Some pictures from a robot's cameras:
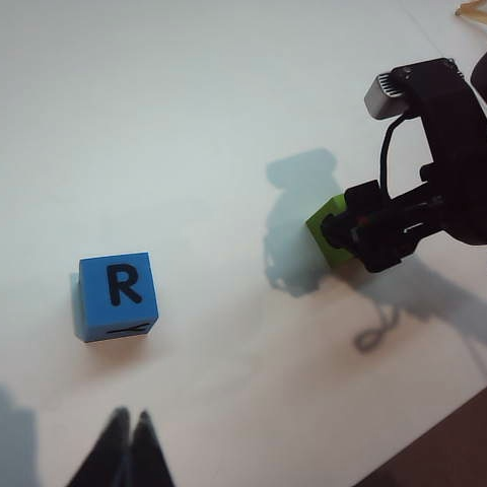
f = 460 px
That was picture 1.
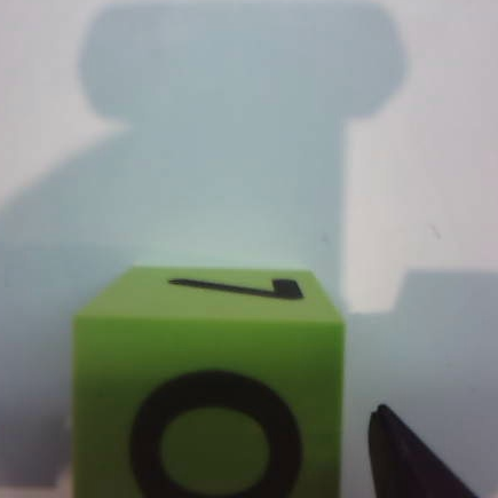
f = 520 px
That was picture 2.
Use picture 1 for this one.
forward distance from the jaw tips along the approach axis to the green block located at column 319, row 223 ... 32.1 centimeters
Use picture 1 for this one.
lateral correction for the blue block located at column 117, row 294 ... left
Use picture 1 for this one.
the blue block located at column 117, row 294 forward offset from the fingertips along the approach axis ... 20.4 centimeters
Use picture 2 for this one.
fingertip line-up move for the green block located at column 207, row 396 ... 0.5 centimeters right, 0.5 centimeters up
